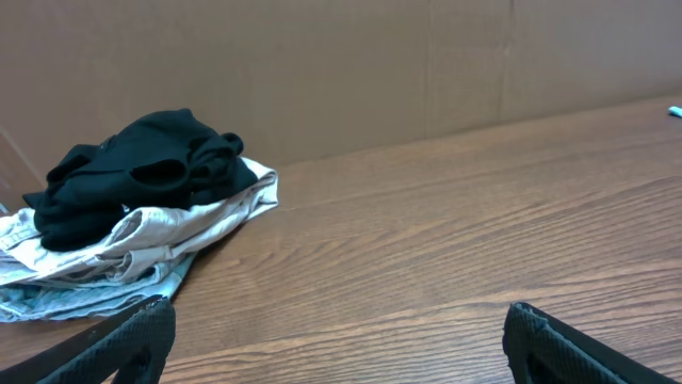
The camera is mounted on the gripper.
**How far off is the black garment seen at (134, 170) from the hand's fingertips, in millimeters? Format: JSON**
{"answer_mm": 300}

